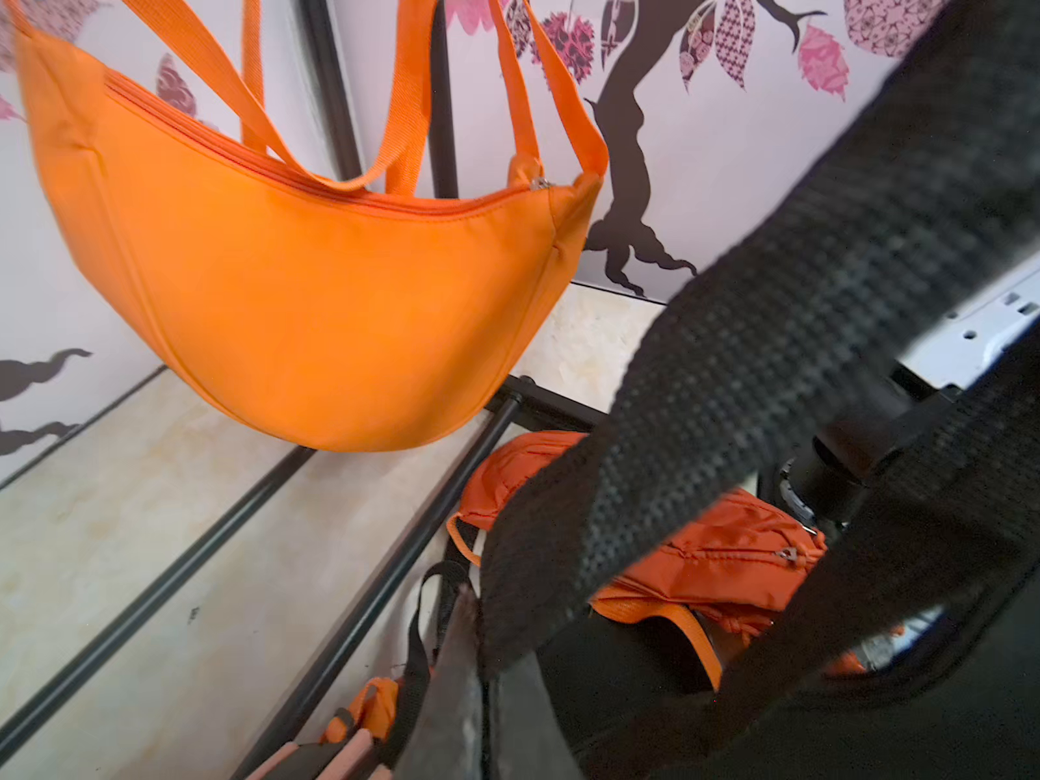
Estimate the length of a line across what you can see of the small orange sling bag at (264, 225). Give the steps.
Real size: about 28.4 cm
Opposite edges: (59, 225), (587, 225)
Size in the image = 587 - 59 = 528 px
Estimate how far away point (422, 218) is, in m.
0.274
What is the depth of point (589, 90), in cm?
58.3
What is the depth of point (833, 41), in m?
0.455
